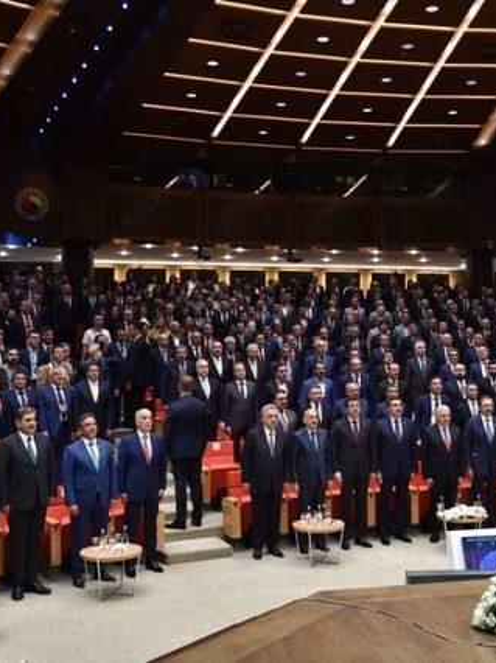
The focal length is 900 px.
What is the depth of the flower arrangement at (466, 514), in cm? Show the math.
Edges: (438, 514), (486, 512)
True size ~ 42.1 cm
Size in pixels = sqrt((486 - 438)**2 + (514 - 512)**2) = 48 px
Distance = focal length * true size / size in pixels = 900 * 42.1 / 48 = 789.4 cm
